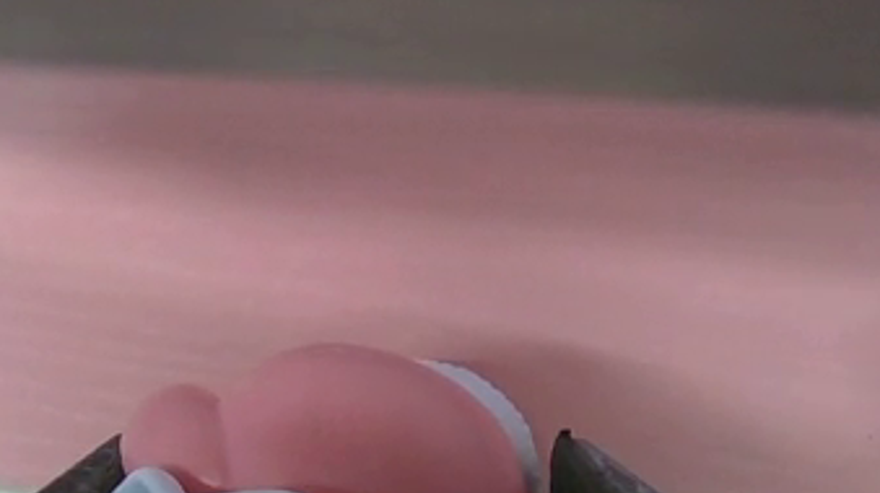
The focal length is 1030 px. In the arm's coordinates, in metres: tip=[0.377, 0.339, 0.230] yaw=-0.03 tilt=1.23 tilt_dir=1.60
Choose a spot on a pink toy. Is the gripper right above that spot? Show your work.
Pink toy: at (401, 450)
Going straight down, the gripper lands at: (356, 457)
Gap right in the image ≈ 0.010 m
Gap up in the image ≈ -0.007 m
Image right, in the arm's axes = (cos(yaw), sin(yaw)) = (cos(-0.03), sin(-0.03)) = (1.000, -0.030)
Image up, in the arm's axes = (-sin(yaw), cos(yaw)) = (0.030, 1.000)
Move = gap right × image right + gap up × image up = 0.010 × (1.000, -0.030) + (-0.007) × (0.030, 1.000) = (0.010, -0.007) m
New position = tip + move = (0.377, 0.339) + (0.010, -0.007) = (0.387, 0.332) m
Distance to move = √(0.010² + (-0.007)²) = 0.012 m
Lined up (within 0.02 m)? 0.012 < 0.02, so yes
